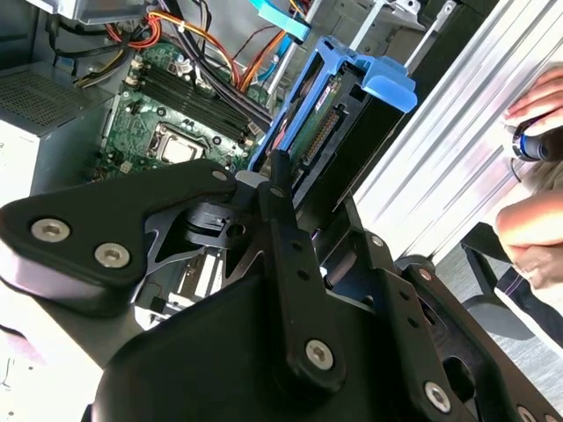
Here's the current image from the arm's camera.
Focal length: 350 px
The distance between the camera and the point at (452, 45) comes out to 23.7 cm.
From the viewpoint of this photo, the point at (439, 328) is 10.3 cm away.
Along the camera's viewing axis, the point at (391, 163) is 46.9 cm out.
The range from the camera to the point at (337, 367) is 6.5 cm.
